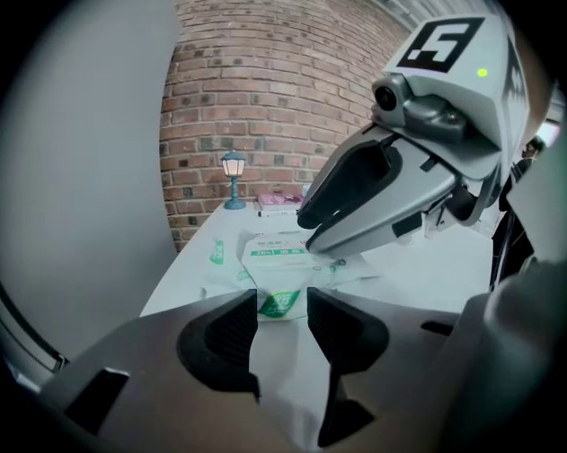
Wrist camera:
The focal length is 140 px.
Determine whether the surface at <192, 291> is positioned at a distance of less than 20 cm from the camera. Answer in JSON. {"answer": true}
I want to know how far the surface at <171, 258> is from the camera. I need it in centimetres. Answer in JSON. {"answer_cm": 41.2}
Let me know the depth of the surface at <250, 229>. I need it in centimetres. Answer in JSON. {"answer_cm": 28.9}
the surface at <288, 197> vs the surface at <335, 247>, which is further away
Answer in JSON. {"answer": "surface at <288, 197>"}
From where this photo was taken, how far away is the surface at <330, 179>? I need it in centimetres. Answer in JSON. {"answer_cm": 11.1}
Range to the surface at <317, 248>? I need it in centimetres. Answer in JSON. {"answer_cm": 9.3}
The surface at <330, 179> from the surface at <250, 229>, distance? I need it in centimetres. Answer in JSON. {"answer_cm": 21.5}
